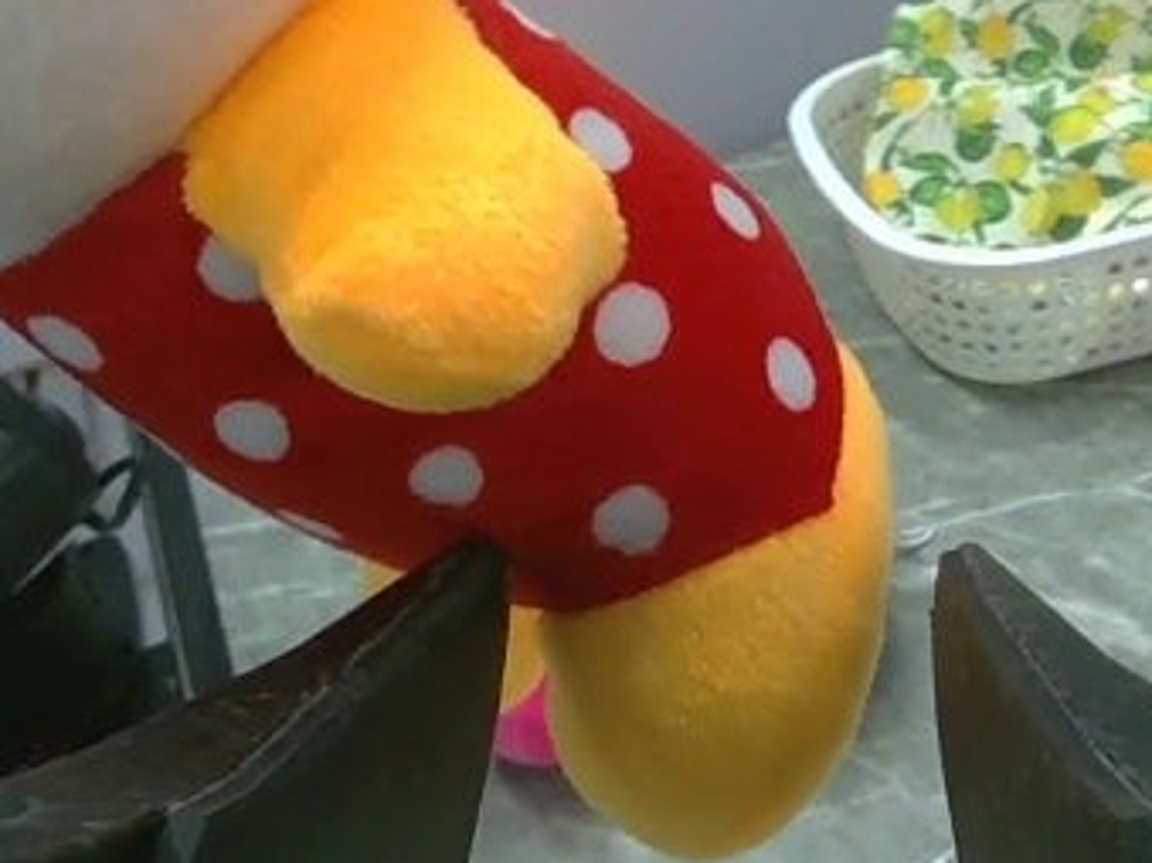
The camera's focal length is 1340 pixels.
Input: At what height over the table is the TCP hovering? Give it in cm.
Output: 27.8 cm.
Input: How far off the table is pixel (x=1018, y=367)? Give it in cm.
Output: 1.9 cm.
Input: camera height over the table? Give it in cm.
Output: 38.1 cm.
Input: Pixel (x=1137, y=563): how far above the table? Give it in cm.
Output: 0.0 cm.
